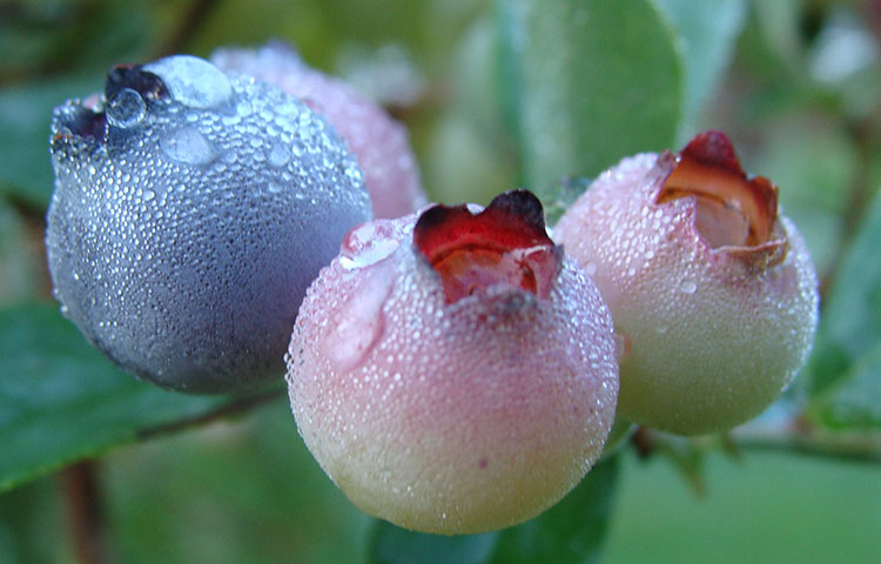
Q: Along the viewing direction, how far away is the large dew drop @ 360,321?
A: Roughly 4.5 centimetres from the viewpoint.
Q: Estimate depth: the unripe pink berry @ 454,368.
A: The depth is 4.4 centimetres.
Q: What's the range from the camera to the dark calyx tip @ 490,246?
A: 4.7 centimetres.
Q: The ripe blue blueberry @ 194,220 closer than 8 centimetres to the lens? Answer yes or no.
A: yes
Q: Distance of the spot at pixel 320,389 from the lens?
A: That's 4.6 centimetres.
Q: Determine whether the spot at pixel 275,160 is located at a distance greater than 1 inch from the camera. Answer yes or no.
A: yes
